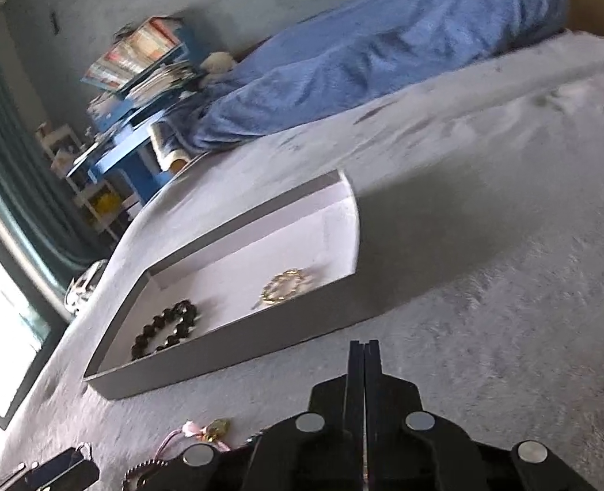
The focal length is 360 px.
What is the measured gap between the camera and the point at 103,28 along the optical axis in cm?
162.6

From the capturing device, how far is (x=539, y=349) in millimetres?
135

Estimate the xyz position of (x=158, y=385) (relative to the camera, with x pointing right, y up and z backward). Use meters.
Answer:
(-0.128, -0.116, -0.270)

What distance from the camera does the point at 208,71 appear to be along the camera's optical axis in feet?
5.349

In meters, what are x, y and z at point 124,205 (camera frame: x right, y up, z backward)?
(-1.169, 0.272, -2.109)

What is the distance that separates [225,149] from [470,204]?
39.12 inches

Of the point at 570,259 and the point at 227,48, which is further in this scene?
the point at 227,48

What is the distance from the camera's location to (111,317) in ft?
1.581

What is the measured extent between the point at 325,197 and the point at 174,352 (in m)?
0.221

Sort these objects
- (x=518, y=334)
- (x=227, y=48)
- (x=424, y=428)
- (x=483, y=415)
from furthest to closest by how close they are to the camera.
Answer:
1. (x=227, y=48)
2. (x=518, y=334)
3. (x=483, y=415)
4. (x=424, y=428)

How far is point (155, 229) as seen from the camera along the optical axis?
75.1 cm

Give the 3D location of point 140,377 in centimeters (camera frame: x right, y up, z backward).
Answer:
(-14.1, -10.7, -26.5)

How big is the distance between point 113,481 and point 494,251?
1.096ft

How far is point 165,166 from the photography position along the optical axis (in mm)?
1157

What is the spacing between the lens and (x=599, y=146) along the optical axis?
0.227 meters

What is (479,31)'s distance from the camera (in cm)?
71.4

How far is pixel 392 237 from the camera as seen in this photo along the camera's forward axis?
281 millimetres

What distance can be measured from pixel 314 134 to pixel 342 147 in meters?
0.190

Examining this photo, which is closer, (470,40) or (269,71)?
(470,40)

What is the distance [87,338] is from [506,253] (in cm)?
55.1

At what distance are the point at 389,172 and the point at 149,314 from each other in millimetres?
334

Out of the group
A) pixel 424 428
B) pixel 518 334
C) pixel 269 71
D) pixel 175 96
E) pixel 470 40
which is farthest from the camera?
pixel 175 96

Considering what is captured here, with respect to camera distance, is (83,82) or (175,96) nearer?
(175,96)
